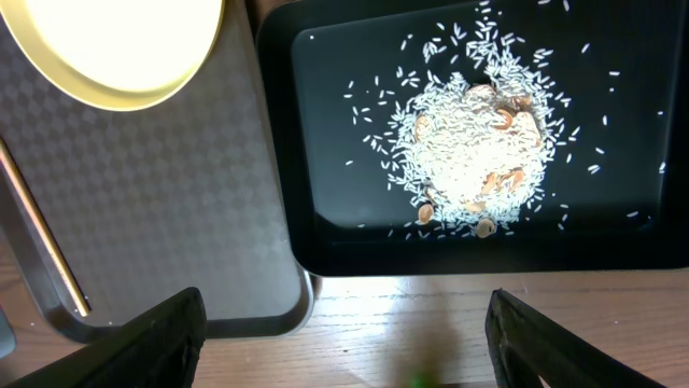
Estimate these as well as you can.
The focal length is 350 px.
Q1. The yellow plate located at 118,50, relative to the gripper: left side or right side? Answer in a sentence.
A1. With respect to the fingers, the yellow plate located at 118,50 is located on the left.

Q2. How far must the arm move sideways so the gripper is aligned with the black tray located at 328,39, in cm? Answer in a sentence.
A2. Lining my fingers up with the black tray located at 328,39 takes a sideways move of 1.0 cm left.

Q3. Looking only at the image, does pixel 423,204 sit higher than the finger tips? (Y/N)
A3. Y.

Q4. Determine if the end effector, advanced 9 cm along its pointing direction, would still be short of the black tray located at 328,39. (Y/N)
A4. Y.

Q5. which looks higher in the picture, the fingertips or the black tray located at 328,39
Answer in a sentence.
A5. The black tray located at 328,39 is higher in the picture.

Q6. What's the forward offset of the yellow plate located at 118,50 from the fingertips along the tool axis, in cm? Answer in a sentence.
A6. For the fingertips to be even with the yellow plate located at 118,50, the arm must advance 22.8 cm.

